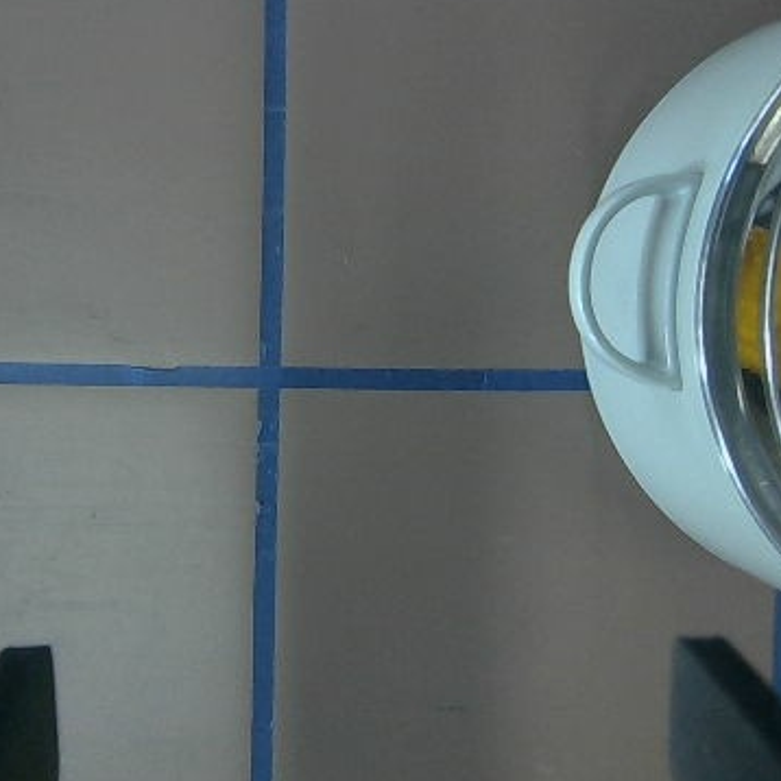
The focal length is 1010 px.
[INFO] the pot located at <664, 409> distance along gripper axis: 0.19 metres.
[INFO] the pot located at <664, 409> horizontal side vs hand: Right.
